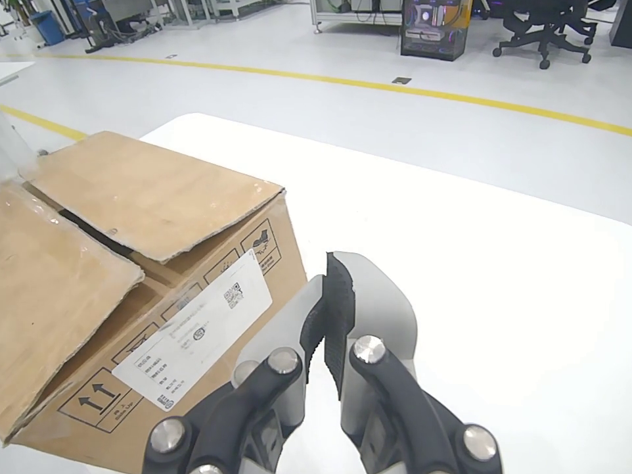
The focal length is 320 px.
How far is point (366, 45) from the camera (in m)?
2.727
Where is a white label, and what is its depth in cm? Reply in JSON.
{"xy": [171, 360], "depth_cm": 23.5}
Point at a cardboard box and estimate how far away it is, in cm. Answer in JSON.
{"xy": [51, 278], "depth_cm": 21.4}
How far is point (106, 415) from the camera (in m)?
0.205
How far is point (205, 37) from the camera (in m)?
3.586
